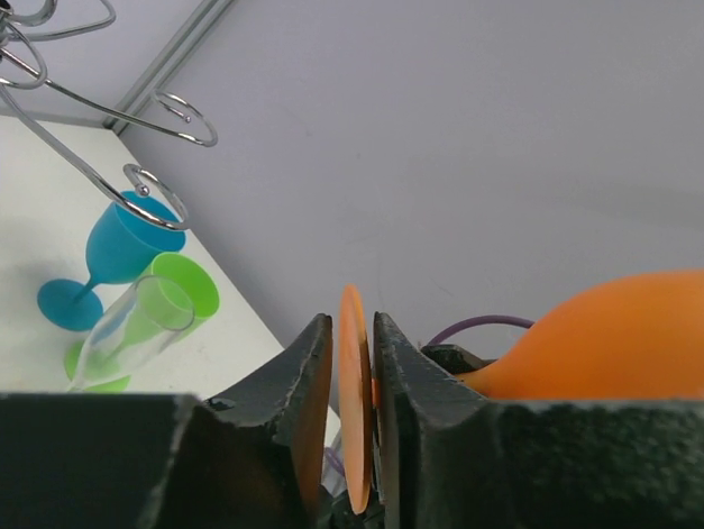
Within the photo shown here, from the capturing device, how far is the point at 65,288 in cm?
53.0

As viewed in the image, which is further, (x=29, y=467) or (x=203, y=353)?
(x=203, y=353)

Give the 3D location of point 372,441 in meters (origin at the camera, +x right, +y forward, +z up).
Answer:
(0.006, 0.128, -0.052)

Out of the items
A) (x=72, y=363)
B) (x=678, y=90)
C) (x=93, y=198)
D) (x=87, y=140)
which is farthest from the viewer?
(x=87, y=140)

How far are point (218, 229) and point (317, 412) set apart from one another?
0.791m

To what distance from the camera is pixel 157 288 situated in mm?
355

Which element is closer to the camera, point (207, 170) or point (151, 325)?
point (151, 325)

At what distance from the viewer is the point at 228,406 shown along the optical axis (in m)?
0.072

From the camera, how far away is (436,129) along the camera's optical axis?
692 mm

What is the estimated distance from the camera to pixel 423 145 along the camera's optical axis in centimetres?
70.2

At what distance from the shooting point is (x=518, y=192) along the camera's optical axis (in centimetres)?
66.8

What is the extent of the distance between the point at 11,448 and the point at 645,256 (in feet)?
2.439

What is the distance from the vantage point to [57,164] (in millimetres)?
657

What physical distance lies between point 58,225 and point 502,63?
663 mm

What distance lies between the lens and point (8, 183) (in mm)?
566

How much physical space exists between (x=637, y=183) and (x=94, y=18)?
819 mm

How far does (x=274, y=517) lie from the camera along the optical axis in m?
0.067

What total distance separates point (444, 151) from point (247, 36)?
1.314 ft

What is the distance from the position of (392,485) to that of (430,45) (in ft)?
2.319

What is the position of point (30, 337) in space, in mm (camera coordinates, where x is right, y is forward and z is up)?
(-341, 463, -78)

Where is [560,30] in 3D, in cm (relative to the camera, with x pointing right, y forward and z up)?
(29.3, 61.2, 32.7)

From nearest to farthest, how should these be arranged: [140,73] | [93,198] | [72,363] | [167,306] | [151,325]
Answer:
1. [151,325]
2. [167,306]
3. [72,363]
4. [93,198]
5. [140,73]

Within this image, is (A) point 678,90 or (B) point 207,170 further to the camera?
(B) point 207,170
